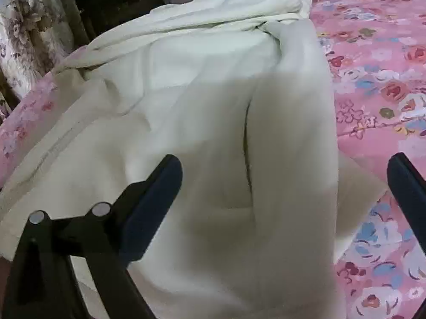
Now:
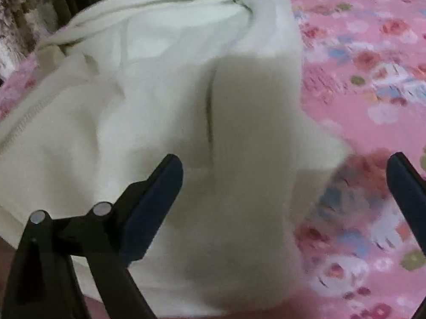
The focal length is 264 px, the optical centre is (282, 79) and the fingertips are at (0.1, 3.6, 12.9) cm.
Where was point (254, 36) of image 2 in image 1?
[281, 67]
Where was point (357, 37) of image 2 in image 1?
[383, 66]
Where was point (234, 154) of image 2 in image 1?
[274, 196]
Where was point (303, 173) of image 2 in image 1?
[342, 212]
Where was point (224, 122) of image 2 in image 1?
[260, 160]
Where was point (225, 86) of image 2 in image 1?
[259, 121]
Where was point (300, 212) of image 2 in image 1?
[338, 248]
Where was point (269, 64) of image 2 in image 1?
[299, 97]
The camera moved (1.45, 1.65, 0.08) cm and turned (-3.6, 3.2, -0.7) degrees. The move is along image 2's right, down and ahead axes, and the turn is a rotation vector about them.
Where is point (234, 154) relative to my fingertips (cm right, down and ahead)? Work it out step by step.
Same point in image 1: (274, 196)
Lens distortion: too large to triangulate
Depth by eye: about 14.6 cm
Right of the camera: about -2.8 cm
Down from the camera: about 4.3 cm
From the fingertips = (right, down, depth) - fingertips = (-2.8, 4.3, 14.6) - (0.1, 3.6, 12.9) = (-2.9, 0.7, 1.7) cm
Would closing now pinch that exact spot? maybe
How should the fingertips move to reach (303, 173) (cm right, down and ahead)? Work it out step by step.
Same point in image 1: (342, 212)
Lens distortion: too large to triangulate
Depth by eye: about 14.4 cm
Right of the camera: about 1.2 cm
Down from the camera: about 5.4 cm
From the fingertips = (right, down, depth) - fingertips = (1.2, 5.4, 14.4) - (0.1, 3.6, 12.9) = (1.1, 1.8, 1.5) cm
Would closing now pinch that exact spot? no
